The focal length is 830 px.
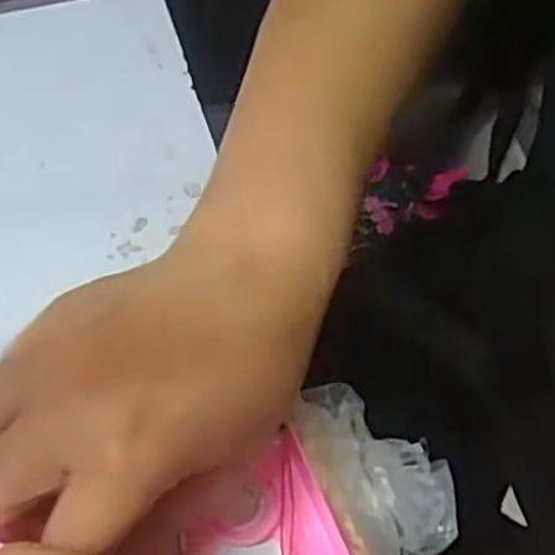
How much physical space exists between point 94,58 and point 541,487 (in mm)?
328

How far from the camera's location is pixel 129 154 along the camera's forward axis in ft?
1.430

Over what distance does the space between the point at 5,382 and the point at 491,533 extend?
26.7cm

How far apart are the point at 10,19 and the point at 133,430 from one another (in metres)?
0.326

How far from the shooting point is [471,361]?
428 millimetres

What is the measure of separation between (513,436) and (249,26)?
13.40 inches

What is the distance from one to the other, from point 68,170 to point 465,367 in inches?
8.98

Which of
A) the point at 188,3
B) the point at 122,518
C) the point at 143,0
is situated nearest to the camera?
the point at 122,518

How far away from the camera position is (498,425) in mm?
427

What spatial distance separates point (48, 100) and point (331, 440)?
0.246 metres

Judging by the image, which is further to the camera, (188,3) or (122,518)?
(188,3)

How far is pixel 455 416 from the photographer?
43.0 centimetres

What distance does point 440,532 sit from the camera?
0.338 meters

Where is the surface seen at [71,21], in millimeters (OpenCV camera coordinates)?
(-121, -150, 472)

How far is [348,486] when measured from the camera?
331mm

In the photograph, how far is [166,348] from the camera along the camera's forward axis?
247 millimetres

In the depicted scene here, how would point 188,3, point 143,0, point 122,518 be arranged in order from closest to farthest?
point 122,518, point 143,0, point 188,3

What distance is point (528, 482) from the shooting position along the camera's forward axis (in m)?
0.423

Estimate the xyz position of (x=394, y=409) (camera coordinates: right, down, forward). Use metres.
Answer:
(0.059, 0.068, 0.434)

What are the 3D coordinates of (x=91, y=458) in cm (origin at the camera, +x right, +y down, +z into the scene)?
(-5.4, 5.3, 23.8)

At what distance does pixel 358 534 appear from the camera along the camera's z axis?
31.9cm
